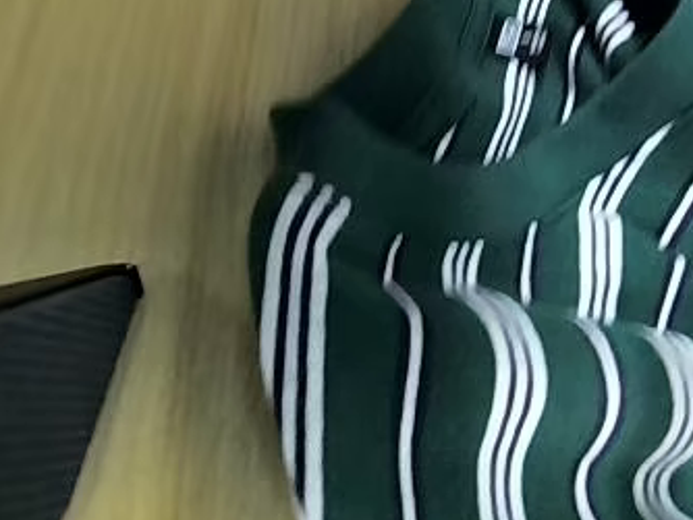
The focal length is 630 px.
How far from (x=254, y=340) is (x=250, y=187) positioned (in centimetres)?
2.9

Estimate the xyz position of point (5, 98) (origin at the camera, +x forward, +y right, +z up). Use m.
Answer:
(0.114, -0.056, 0.027)

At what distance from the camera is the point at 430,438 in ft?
0.332

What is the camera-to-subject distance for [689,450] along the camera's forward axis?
0.114 metres

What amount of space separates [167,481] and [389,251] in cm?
4.9

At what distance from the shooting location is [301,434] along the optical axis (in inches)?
4.06

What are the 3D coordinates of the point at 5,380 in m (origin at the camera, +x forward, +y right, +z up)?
(0.073, -0.035, -0.012)

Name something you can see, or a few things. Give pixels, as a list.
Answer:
- striped shirt (611, 309)

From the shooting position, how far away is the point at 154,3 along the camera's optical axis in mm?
133

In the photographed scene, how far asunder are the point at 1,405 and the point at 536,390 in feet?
0.244

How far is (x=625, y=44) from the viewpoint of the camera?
5.98 inches

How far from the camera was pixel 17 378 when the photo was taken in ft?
0.245

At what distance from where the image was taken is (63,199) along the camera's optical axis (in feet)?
0.366

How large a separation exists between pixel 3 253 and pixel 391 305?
6.0 cm

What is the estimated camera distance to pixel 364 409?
0.103 m
